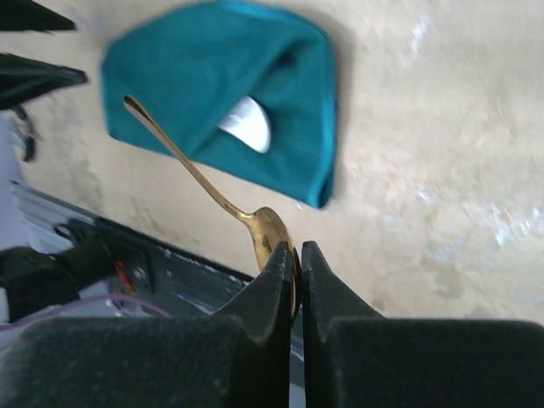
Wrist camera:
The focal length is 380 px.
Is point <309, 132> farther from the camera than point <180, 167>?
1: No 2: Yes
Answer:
1
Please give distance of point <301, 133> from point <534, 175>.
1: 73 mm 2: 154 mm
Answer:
2
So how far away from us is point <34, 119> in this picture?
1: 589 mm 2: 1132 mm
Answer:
1
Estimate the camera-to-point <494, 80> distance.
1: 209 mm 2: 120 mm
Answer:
1
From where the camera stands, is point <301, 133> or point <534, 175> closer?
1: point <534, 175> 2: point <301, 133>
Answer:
1
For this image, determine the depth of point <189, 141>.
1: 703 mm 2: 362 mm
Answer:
2
